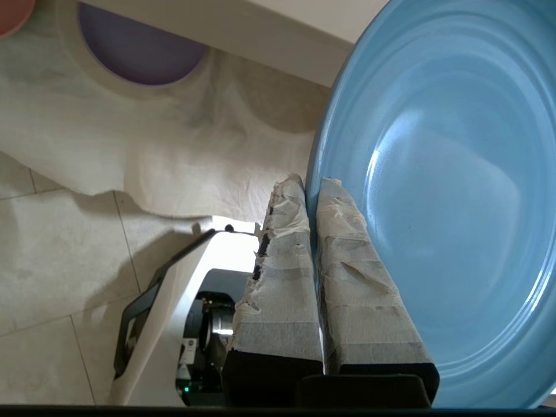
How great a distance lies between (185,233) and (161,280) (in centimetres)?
22.6

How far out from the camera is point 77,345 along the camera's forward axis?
3.100 feet

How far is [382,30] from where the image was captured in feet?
0.45

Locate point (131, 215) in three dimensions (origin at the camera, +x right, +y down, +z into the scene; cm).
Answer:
(-38.8, 1.8, 99.1)

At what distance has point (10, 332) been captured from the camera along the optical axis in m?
0.89

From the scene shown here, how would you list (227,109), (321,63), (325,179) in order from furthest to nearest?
(227,109) > (321,63) > (325,179)

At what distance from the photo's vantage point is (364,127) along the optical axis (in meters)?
0.15

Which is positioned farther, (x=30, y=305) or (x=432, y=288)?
(x=30, y=305)

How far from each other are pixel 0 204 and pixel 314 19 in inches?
35.97

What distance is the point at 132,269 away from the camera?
0.99m

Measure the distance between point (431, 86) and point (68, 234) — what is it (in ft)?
3.20

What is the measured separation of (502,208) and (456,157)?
0.04 metres

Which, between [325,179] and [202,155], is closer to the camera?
[325,179]

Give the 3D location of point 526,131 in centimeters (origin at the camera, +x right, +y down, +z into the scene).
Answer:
(12.3, -3.8, 18.5)

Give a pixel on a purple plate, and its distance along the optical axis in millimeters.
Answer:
(141, 50), 586 millimeters

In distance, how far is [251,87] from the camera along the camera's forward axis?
655 mm

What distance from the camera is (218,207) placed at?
0.74 metres

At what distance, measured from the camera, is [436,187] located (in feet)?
0.56
